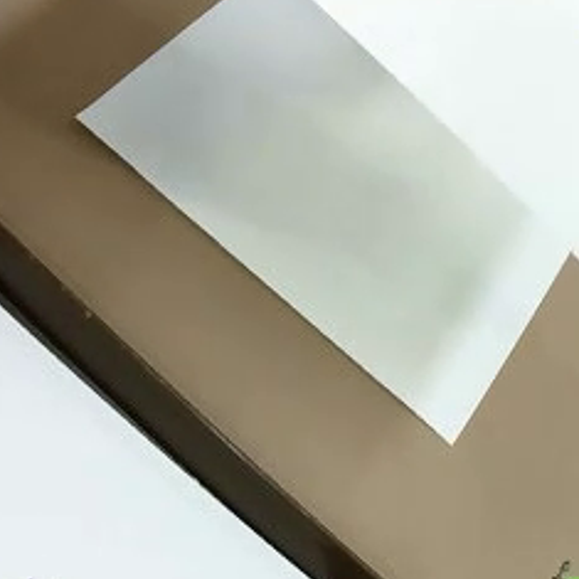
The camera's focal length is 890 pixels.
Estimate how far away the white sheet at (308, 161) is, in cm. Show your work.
Actual size ≈ 29.4 cm
Opposite edges: (172, 39), (513, 345)
Size in the image = √((513 − 172)² + (345 − 39)²) = 458 px
Depth = focal length × actual size / size in the image = 890 × 29.4 / 458 = 57.1 cm
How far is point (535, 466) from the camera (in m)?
0.530
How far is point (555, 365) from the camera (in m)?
0.563
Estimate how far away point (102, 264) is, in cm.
48.0
